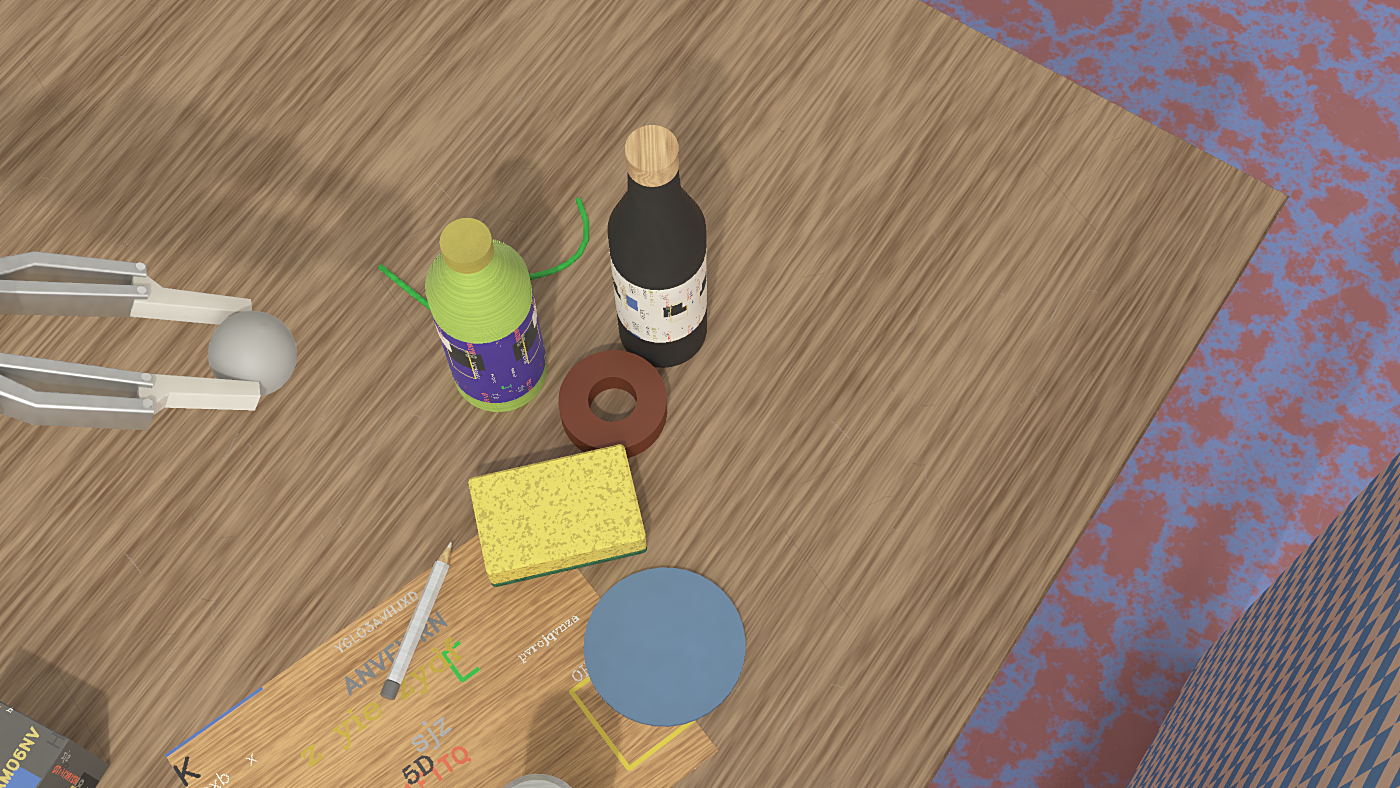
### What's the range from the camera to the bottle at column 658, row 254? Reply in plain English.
Relative to the camera, the bottle at column 658, row 254 sits at a depth of 104.0 centimetres.

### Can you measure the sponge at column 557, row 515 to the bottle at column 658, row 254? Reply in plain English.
Between the sponge at column 557, row 515 and the bottle at column 658, row 254, the distance is 18.3 centimetres.

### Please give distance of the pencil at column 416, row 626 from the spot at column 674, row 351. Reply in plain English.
The distance of the pencil at column 416, row 626 from the spot at column 674, row 351 is about 24.4 centimetres.

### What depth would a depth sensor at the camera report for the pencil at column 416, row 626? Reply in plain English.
The range from the camera to the pencil at column 416, row 626 is 109.7 centimetres.

